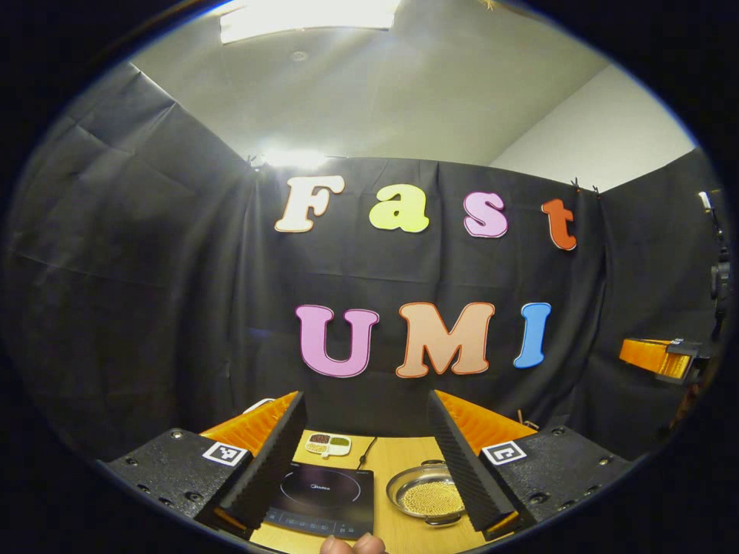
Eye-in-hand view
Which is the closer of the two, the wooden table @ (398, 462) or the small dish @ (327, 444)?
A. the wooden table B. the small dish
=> A. the wooden table
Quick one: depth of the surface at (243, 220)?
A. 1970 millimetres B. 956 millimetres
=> B. 956 millimetres
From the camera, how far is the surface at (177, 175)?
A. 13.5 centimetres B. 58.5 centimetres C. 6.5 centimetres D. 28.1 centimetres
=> B. 58.5 centimetres
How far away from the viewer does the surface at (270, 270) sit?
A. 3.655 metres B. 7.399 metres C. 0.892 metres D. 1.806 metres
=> C. 0.892 metres
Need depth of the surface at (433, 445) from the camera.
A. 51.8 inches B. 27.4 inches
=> B. 27.4 inches
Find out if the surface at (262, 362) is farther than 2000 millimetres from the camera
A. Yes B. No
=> B. No
